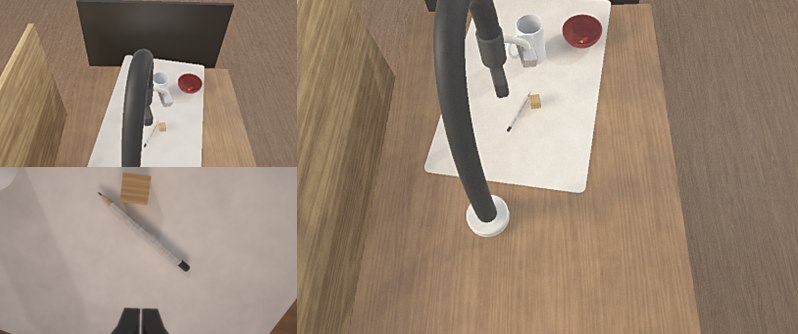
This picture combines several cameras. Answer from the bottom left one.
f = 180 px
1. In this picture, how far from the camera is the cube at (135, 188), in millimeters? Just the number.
155
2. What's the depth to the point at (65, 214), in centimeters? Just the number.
18.3
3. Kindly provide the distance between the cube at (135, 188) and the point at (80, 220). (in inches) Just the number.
2.8
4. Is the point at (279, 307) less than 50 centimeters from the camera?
Yes.
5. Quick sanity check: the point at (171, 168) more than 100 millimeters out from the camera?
Yes.
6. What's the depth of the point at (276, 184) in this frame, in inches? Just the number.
7.2
